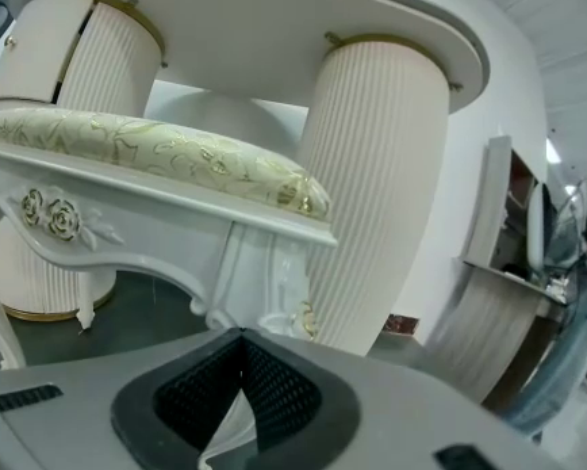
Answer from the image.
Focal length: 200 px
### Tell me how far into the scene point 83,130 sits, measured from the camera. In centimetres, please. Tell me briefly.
7 centimetres, roughly.

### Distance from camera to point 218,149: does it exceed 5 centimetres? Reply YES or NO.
YES

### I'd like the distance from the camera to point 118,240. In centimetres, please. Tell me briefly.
About 9 centimetres.

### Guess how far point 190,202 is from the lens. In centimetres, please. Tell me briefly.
Estimated at 9 centimetres.

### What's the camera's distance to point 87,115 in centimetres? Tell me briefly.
It's 7 centimetres away.

